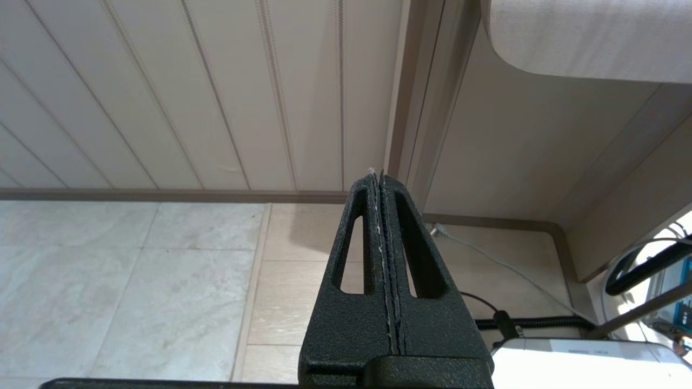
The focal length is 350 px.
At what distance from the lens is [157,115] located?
28.87 inches

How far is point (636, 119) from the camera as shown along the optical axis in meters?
0.611

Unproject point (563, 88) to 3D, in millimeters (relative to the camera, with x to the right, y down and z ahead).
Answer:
(367, -186, 578)

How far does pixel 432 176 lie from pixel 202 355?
621 millimetres

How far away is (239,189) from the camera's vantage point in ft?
3.031

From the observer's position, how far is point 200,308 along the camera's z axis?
0.776m

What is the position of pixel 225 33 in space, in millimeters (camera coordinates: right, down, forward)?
(-199, -280, 586)

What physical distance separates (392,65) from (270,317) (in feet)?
1.875

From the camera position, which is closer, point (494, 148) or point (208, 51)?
point (208, 51)

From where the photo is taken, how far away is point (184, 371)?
71.0cm

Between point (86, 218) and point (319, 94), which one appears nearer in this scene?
point (319, 94)

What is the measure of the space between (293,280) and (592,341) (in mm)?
570

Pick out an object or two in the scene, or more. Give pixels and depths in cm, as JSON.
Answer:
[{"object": "tiled floor", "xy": [135, 281], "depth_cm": 82.3}]

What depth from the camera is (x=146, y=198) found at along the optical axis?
0.947 m

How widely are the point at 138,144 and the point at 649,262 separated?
3.835ft

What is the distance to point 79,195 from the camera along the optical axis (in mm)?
959

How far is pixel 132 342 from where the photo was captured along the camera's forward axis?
74.3 cm

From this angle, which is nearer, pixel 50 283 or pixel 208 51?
pixel 208 51
